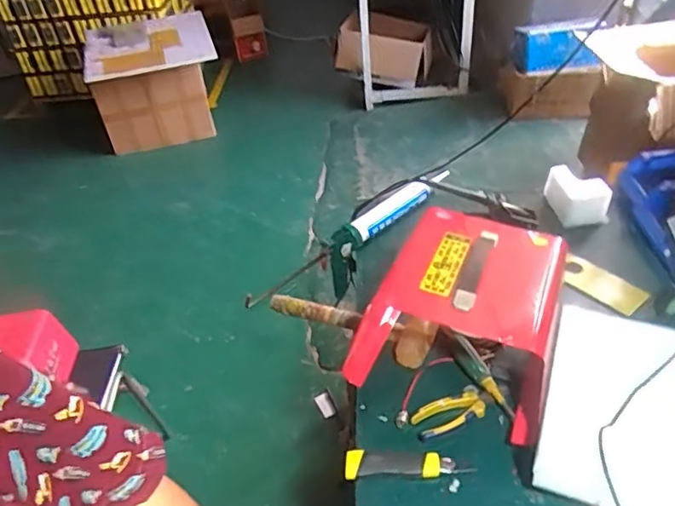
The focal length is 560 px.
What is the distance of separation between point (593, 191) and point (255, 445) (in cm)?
113.6

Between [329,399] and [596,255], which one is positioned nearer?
[596,255]

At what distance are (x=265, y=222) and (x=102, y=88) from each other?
97.9 centimetres

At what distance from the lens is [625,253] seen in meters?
1.074

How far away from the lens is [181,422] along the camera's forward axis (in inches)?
66.72

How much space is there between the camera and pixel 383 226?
1.136 m

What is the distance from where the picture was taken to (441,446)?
30.69 inches

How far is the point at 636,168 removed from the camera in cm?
115.6

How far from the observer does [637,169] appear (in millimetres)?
1155

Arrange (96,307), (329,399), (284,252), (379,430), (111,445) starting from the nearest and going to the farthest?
(111,445) < (379,430) < (329,399) < (96,307) < (284,252)

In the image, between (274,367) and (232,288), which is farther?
(232,288)

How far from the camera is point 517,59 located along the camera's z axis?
103.23 inches

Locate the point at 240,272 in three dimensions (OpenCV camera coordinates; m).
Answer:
(-0.368, 0.073, 2.137)

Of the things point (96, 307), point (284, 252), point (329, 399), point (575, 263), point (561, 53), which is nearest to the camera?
point (575, 263)

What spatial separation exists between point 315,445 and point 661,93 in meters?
1.254

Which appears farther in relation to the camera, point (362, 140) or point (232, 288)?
point (362, 140)

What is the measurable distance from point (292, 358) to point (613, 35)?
129.8cm

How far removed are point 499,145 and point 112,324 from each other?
175.6 centimetres

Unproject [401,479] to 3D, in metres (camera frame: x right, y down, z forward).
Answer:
(0.086, 0.304, 0.754)

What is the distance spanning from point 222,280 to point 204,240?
37.0cm

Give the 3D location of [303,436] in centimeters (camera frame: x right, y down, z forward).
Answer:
(-9.7, 53.1, 162.4)

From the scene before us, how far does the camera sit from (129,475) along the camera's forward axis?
0.991 feet

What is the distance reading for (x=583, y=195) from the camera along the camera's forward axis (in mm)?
1099
